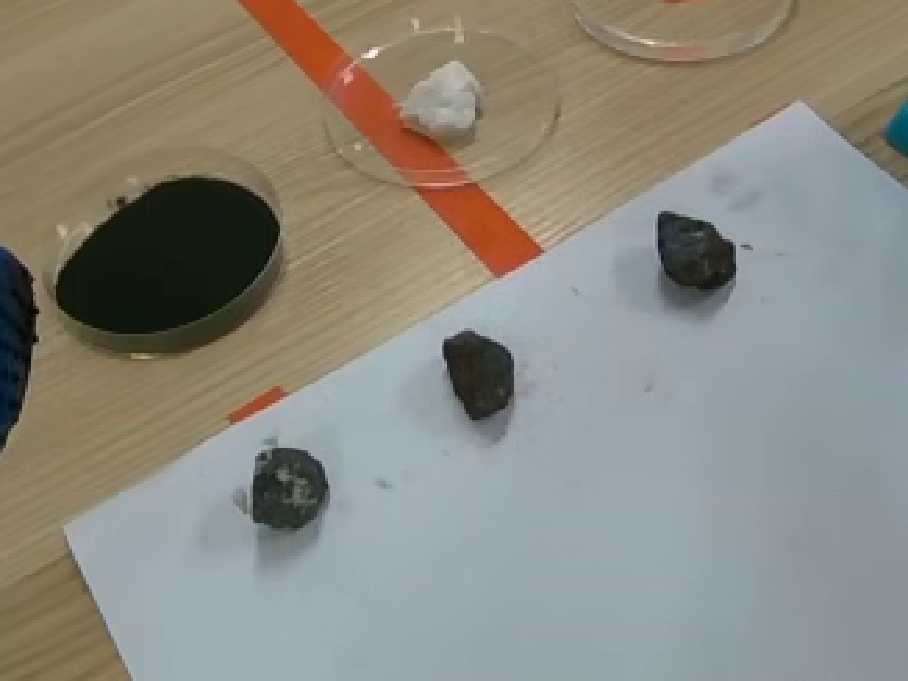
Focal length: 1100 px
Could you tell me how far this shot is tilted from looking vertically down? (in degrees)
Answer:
36°
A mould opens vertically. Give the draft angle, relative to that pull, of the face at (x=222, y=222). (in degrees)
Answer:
87°
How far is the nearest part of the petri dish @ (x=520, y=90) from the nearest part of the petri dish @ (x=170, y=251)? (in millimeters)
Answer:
27 mm
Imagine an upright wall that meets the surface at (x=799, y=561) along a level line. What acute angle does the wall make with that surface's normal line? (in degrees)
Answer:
0°
